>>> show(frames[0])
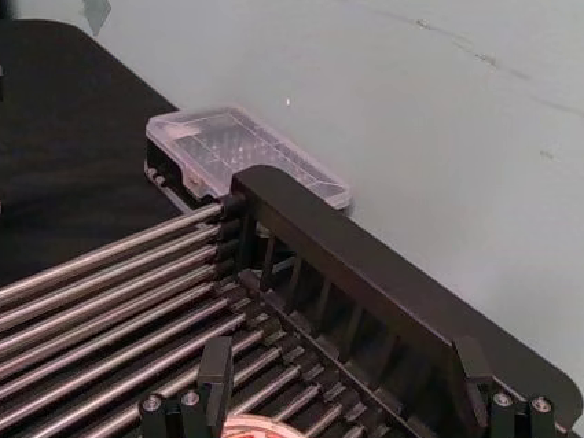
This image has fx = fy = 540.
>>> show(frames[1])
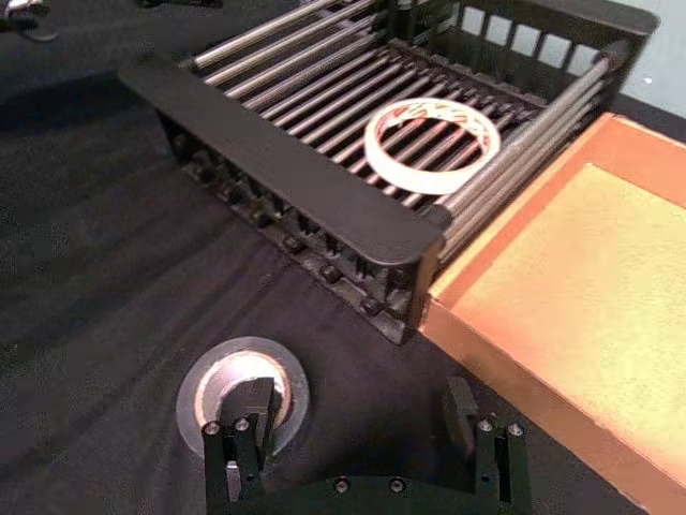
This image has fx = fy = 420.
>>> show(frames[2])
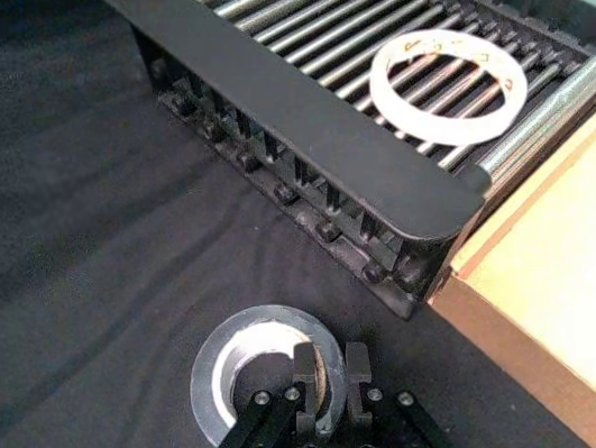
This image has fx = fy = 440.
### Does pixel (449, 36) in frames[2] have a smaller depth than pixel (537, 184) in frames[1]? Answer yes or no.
no

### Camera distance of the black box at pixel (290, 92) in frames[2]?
16.9 centimetres

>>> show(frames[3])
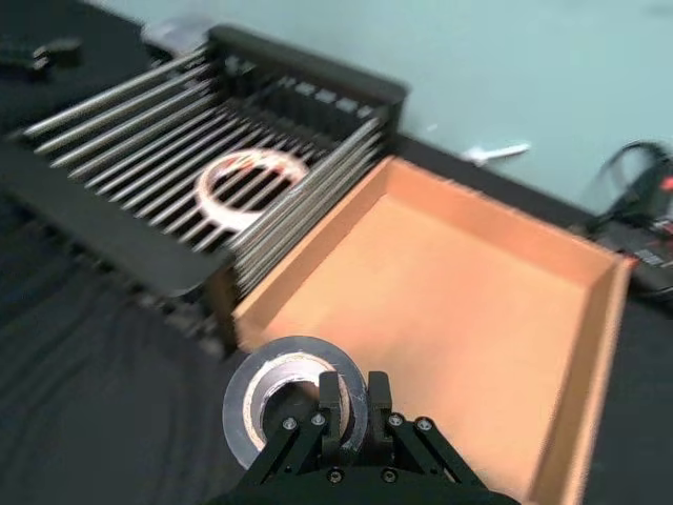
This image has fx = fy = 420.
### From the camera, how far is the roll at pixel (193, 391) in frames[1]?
19.4 centimetres

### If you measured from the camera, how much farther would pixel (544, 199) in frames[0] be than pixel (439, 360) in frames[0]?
4.9 centimetres

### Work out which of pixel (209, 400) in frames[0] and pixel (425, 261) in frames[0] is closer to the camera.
pixel (209, 400) in frames[0]

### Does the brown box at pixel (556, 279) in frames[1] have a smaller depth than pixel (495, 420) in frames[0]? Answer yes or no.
no

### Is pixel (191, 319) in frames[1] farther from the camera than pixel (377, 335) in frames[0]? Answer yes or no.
no

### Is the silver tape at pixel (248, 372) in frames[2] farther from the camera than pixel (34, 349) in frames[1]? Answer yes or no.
no

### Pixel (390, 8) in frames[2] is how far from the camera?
33.6 centimetres

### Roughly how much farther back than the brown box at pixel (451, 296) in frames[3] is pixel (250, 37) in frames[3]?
7.9 centimetres

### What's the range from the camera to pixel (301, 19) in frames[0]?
40.5 centimetres

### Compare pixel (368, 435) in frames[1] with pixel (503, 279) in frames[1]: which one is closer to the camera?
pixel (368, 435) in frames[1]

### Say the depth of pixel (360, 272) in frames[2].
21.6 centimetres

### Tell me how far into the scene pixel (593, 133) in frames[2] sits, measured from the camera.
22.6 centimetres

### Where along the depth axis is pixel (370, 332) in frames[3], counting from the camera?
29.0 centimetres

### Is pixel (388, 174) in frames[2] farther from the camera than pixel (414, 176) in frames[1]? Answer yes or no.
no

